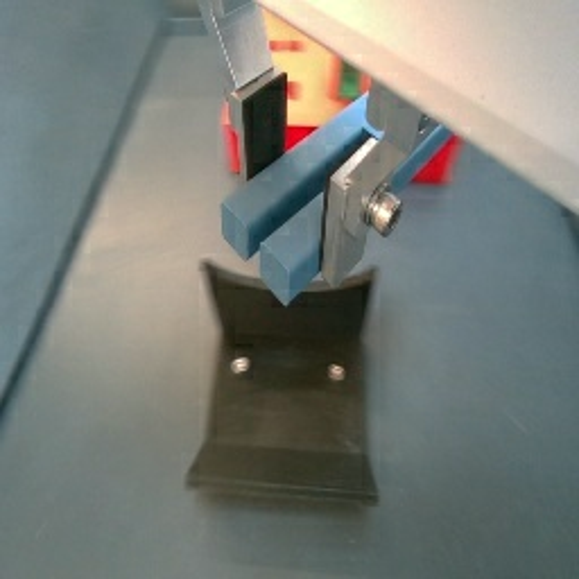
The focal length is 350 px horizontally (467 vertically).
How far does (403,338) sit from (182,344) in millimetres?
189

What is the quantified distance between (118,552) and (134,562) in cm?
1.2

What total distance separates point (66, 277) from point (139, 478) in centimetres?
17.3

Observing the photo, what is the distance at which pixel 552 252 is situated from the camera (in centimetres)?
33.0

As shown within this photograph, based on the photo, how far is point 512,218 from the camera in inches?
13.77

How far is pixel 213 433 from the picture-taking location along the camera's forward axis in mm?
262

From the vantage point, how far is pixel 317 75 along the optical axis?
0.380 meters

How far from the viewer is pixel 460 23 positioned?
0.062 meters

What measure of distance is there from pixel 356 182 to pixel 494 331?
0.250 meters

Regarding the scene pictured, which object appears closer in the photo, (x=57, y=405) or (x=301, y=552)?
(x=301, y=552)

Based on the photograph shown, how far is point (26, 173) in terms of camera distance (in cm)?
33.9

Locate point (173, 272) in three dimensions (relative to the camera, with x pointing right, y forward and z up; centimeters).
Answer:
(-10.5, 33.6, 1.2)

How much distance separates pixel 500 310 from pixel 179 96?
415 mm

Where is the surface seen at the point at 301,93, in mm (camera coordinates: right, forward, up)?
(20, 367, 153)

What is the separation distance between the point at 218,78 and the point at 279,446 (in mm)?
380

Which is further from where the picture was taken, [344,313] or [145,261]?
[145,261]

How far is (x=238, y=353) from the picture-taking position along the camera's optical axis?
28.9 cm

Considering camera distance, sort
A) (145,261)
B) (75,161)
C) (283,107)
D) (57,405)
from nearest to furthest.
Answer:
(283,107) → (57,405) → (145,261) → (75,161)

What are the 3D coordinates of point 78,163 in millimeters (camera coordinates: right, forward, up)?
(-221, 378, 102)

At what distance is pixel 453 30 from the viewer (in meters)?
0.063

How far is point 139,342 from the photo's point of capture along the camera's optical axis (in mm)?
305

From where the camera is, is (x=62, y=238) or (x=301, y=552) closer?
(x=301, y=552)

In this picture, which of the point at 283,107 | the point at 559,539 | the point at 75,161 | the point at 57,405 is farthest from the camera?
the point at 75,161
